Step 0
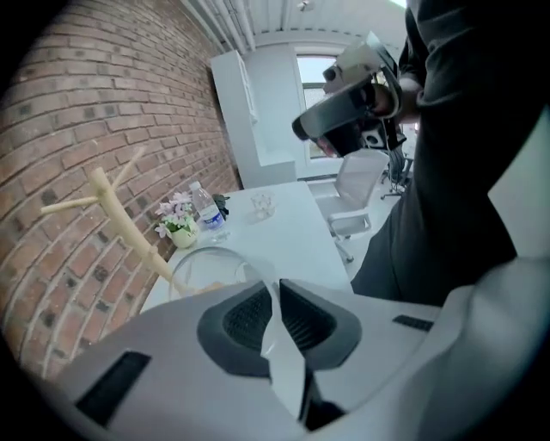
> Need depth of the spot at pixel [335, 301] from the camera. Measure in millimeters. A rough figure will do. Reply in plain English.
Approximately 63 millimeters.
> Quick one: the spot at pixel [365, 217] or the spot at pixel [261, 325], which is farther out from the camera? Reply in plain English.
The spot at pixel [365, 217] is further away.
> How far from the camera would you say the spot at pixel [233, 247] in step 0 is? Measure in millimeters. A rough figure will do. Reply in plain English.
Its depth is about 433 millimeters.
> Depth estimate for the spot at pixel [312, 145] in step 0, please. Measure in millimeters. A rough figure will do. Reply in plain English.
The spot at pixel [312, 145] in step 0 sits about 2524 millimeters away.
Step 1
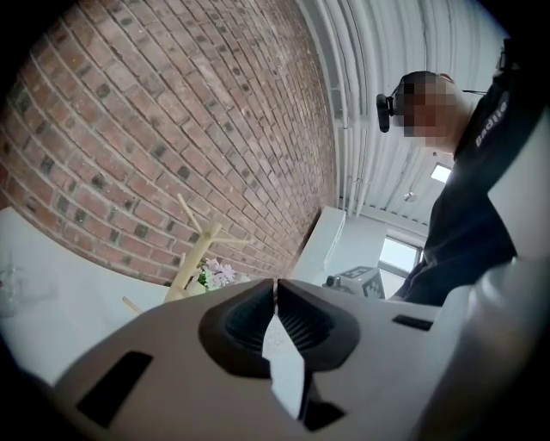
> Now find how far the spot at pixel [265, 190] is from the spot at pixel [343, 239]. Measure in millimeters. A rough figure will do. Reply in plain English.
Roughly 2329 millimeters.
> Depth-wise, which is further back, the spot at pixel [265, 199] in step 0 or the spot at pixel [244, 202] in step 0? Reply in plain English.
Looks like the spot at pixel [244, 202] in step 0.
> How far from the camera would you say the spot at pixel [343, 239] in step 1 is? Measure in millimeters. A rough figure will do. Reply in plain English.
Roughly 2448 millimeters.
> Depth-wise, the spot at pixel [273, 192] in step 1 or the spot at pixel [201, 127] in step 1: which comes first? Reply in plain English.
The nearer one is the spot at pixel [201, 127] in step 1.
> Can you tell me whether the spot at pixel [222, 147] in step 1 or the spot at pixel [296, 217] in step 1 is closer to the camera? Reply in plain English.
The spot at pixel [222, 147] in step 1 is closer.
